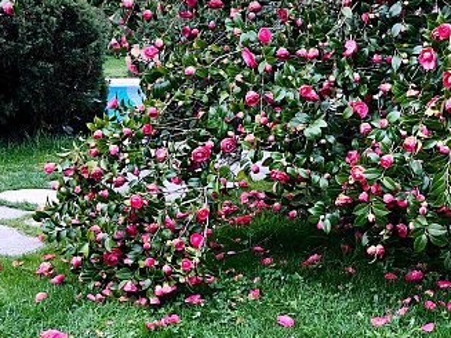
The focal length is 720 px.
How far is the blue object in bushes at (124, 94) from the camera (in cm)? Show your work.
Opposite edges: (107, 92), (142, 92)
Actual size ≈ 39.2 cm
Size in pixels = 142 - 107 = 35 px
Distance = focal length * actual size / size in pixels = 720 * 39.2 / 35 = 806.4 cm
